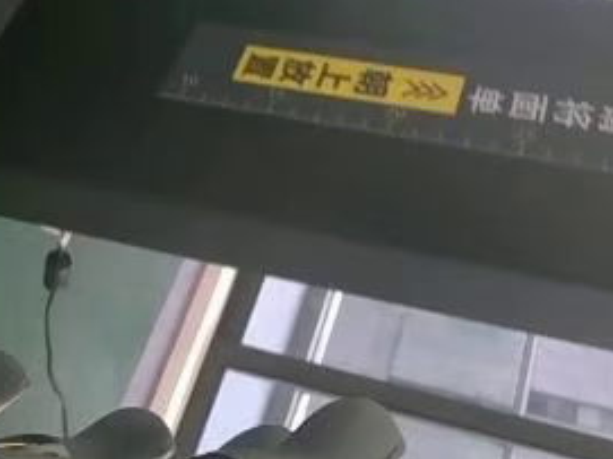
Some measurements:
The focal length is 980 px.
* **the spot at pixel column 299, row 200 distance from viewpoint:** 36.1 cm
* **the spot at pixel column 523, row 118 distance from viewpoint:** 37.4 cm
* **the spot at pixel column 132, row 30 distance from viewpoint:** 42.2 cm
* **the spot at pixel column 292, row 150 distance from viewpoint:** 37.4 cm
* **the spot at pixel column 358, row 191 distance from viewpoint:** 36.1 cm
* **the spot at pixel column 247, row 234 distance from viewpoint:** 36.3 cm
